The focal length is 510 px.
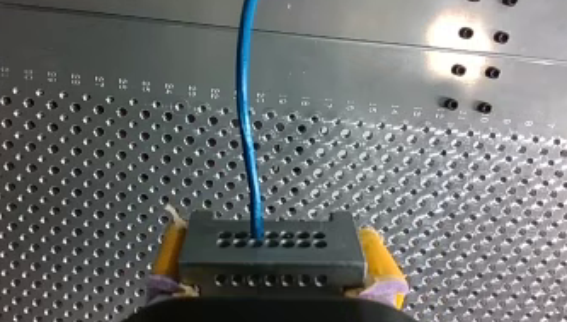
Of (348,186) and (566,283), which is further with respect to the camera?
(566,283)

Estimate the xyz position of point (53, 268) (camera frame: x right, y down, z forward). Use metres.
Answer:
(-0.224, 0.104, 0.492)

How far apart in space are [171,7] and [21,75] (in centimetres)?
14.3

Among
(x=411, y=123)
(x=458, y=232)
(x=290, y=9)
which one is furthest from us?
(x=458, y=232)

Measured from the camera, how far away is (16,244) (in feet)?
1.591

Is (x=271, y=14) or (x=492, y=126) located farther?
(x=492, y=126)

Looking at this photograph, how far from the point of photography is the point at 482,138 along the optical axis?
18.45 inches

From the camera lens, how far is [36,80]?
0.436m

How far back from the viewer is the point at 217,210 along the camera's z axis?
48.1 cm

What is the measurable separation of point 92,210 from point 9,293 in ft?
0.415

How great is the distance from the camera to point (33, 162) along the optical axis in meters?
0.458

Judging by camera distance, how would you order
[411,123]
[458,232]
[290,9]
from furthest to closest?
[458,232]
[411,123]
[290,9]

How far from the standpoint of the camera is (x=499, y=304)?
523 mm

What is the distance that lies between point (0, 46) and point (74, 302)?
0.820ft

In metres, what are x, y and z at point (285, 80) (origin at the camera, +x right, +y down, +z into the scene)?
(0.001, -0.069, 0.445)

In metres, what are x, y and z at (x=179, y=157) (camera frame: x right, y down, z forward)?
(-0.094, -0.003, 0.462)

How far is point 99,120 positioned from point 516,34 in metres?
0.365

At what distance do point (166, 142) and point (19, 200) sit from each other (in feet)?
0.489

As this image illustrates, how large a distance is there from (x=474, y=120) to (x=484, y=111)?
0.011 metres

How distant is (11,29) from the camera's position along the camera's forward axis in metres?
0.423

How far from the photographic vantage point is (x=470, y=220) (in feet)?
1.619

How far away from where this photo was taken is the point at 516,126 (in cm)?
46.6
